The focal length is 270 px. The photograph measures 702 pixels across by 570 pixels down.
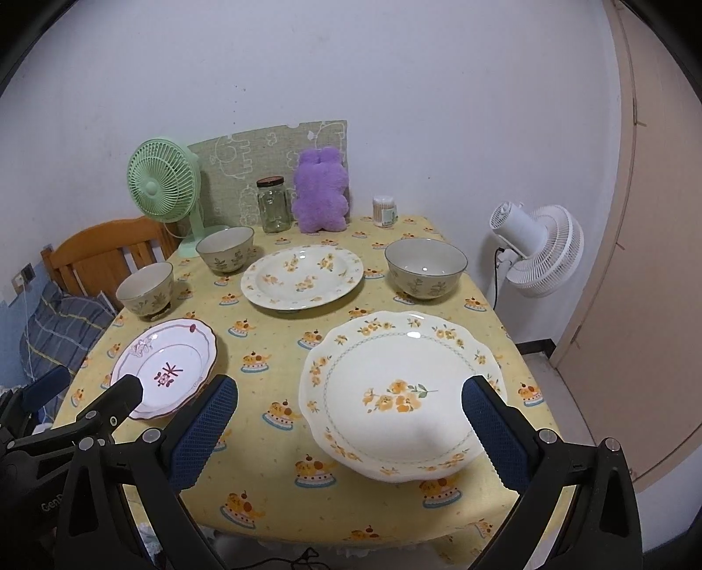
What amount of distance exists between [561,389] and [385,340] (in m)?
1.249

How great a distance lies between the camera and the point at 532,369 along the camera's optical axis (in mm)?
1105

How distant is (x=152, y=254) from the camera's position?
0.761 metres

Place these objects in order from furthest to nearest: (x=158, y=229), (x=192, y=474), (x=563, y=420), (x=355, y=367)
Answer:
(x=563, y=420)
(x=158, y=229)
(x=355, y=367)
(x=192, y=474)

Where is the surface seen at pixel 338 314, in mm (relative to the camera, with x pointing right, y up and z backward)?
(-15, -21, -398)

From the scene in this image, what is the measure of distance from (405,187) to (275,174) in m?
0.364

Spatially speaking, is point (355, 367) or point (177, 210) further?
point (177, 210)

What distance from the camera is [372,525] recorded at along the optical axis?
168mm

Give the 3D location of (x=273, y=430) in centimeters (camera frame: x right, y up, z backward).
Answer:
(-7.9, -13.4, -25.0)

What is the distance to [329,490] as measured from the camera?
7.75 inches

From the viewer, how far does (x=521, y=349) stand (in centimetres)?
115.9

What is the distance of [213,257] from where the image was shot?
45.4 cm

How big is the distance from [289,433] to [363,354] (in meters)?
0.126

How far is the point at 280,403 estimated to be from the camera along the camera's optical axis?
0.278m

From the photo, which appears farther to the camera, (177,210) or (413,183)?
(413,183)

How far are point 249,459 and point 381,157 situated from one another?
0.718m

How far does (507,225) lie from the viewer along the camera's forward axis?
22.86 inches

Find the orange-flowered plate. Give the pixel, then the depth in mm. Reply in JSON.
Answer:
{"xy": [402, 395], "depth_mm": 274}
